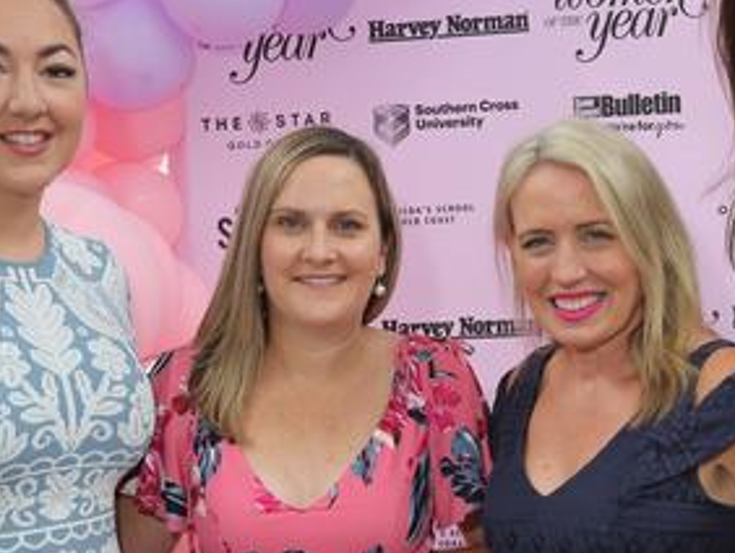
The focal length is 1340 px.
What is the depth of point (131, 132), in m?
2.867
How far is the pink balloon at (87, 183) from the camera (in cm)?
267.6
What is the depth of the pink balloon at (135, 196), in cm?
289.6
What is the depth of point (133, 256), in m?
2.281
